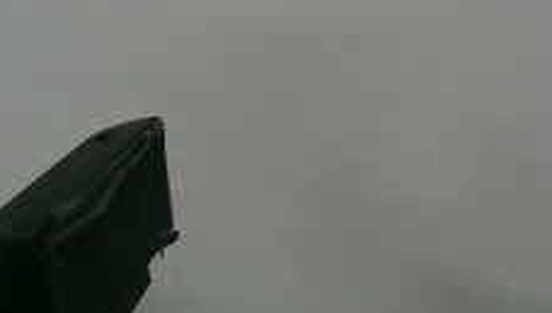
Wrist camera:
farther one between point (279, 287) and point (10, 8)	Point (10, 8)
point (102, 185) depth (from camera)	77 mm
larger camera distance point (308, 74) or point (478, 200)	Point (308, 74)
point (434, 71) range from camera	163 mm
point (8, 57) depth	176 mm
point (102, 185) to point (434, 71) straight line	118 mm
